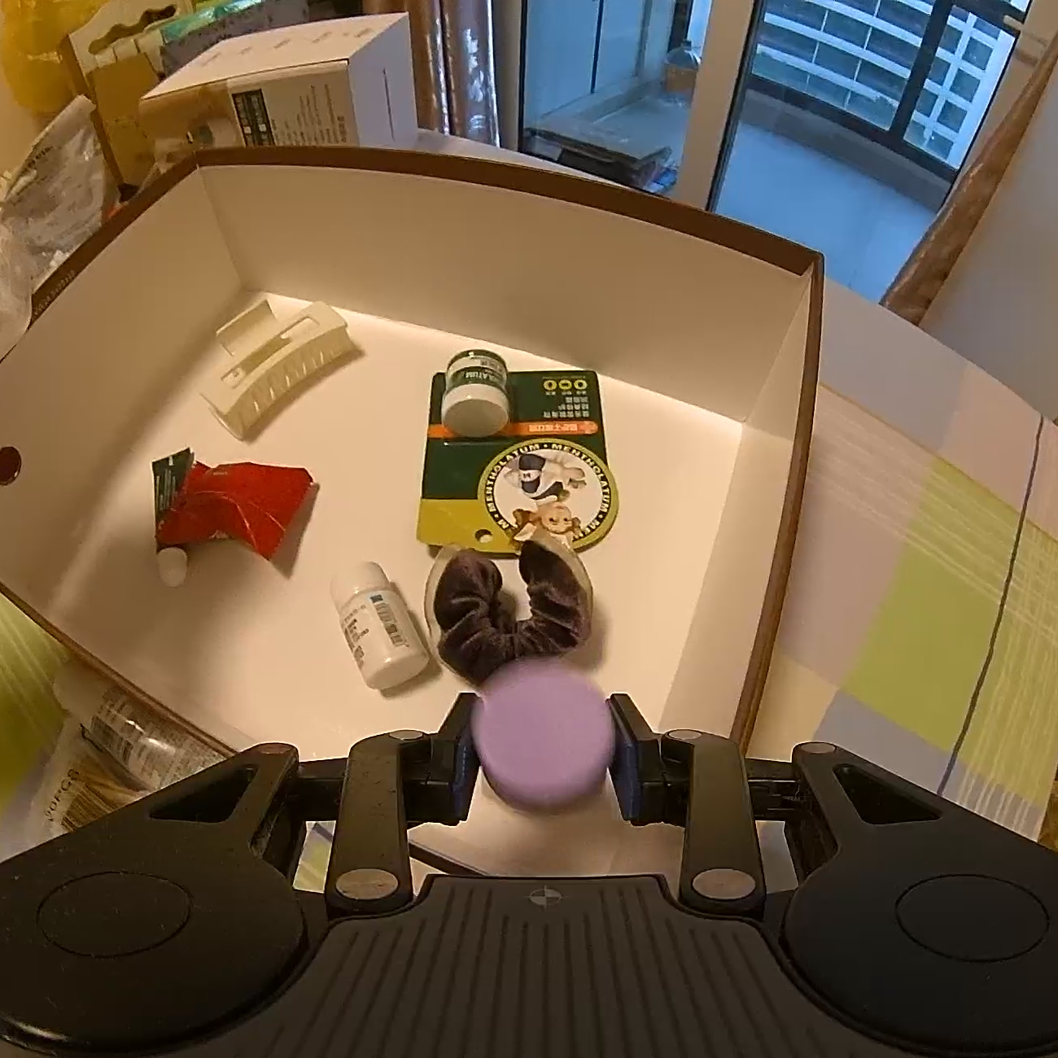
**Turn this photo 90° to the right: does the white pill bottle located at (378, 625) end up below or above the purple bottle located at (544, 747)?
1) below
2) above**
2)

**Using a heat-style depth colormap where near is light and far is dark, would the purple bottle located at (544, 747) or the red tube be the lighter patch? Pick the purple bottle located at (544, 747) or the red tube.
1) the purple bottle
2) the red tube**
1)

**Suppose we store range-from-camera for the red tube and the purple bottle located at (544, 747). Which gets the maximum of the two ranges, the red tube or the purple bottle located at (544, 747)?
1) the purple bottle
2) the red tube**
2)

**The red tube is not as close as the purple bottle located at (544, 747) to which side edge of the photo, right or left?
1) left
2) right**
2)

